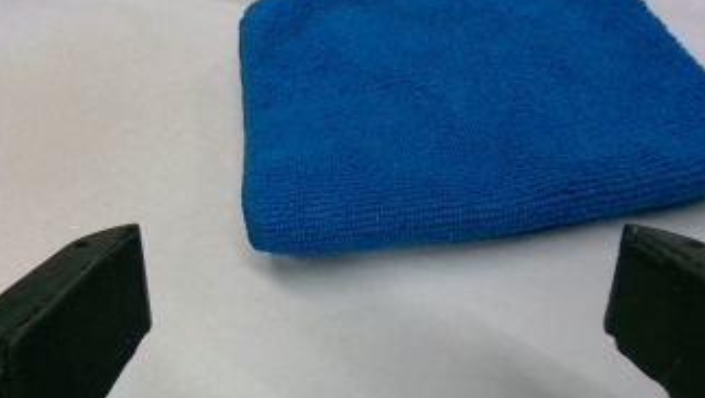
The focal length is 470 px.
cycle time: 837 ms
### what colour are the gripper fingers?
The gripper fingers are black.

### What distance is the folded blue cloth at column 481, row 109 from the camera at in centimeters? Leave out the unit.
17.5

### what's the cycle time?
837 ms

### Estimate, in the real 3D scene, the distance from the folded blue cloth at column 481, row 109 to the surface at column 112, row 22. Answer in centimeters. Leave out the unit.
23.9

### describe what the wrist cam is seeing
A folded blue cloth lies on a white surface, with two dark gripper fingers open at the left and right edges.

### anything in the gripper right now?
No, it's empty

